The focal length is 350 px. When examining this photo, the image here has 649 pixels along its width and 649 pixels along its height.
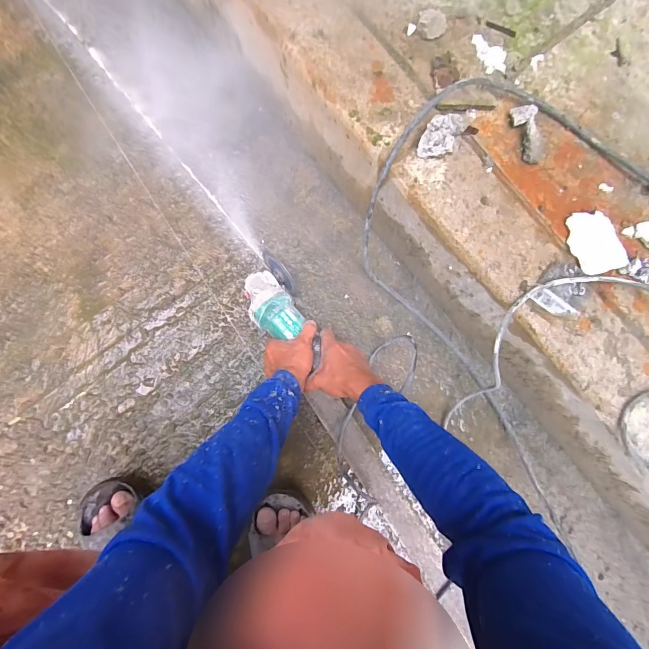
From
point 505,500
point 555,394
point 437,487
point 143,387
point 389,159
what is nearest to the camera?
point 505,500

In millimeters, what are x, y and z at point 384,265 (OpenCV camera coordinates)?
(116, -113, 682)

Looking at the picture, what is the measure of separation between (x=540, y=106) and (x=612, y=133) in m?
0.126

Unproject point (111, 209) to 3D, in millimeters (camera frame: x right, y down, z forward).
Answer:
(-390, -211, 645)

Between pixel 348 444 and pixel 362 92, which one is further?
pixel 348 444

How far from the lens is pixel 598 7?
547 millimetres

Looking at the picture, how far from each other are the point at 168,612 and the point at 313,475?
0.403m

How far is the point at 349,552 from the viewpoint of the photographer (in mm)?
261

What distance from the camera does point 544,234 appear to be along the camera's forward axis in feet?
1.667

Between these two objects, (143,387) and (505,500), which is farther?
(143,387)

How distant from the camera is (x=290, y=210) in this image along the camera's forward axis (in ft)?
2.218

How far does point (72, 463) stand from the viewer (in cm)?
58.8

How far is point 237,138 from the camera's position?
668 millimetres

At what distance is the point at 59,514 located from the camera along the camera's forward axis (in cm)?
57.5

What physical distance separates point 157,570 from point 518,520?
0.296 meters

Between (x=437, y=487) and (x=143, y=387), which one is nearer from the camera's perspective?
(x=437, y=487)

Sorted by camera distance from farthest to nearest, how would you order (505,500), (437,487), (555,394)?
(555,394) > (437,487) > (505,500)

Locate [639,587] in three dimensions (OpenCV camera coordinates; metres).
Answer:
(0.565, 0.473, 0.633)

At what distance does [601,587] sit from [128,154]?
1.169m

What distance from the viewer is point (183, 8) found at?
680mm

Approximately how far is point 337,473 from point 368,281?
354 millimetres

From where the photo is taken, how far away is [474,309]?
1.893 ft

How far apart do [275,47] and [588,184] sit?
20.23 inches
